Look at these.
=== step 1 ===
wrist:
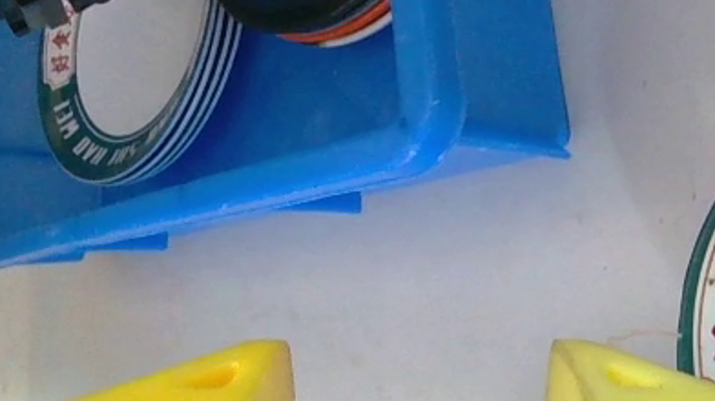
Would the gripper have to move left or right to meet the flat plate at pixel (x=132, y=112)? left
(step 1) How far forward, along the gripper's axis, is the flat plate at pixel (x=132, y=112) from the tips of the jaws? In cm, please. 27.9 cm
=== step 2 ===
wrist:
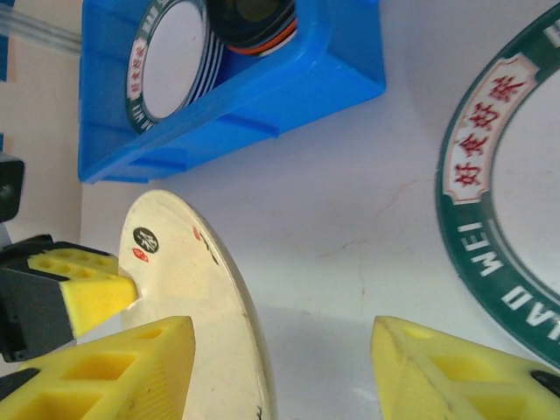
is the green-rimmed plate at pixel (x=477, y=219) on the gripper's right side yes
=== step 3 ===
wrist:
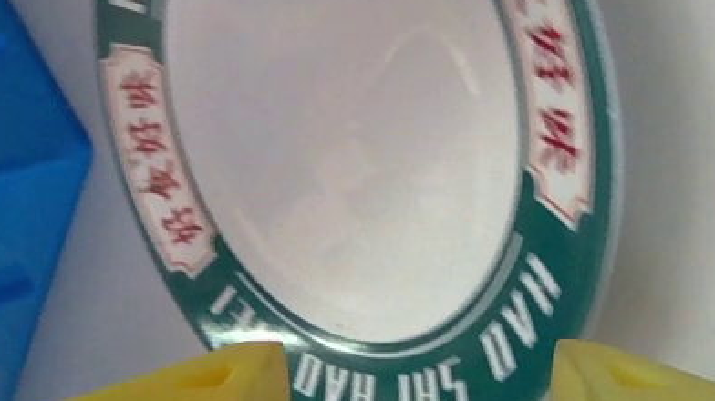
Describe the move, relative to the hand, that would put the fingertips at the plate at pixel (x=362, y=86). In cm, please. left: 1.4 cm / up: 0.2 cm / forward: 8.8 cm
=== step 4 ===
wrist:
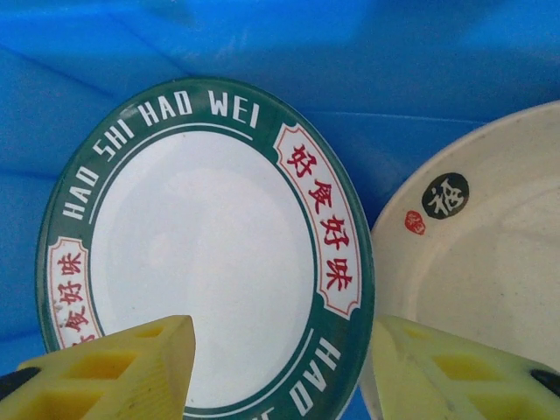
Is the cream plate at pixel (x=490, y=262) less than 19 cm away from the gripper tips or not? yes
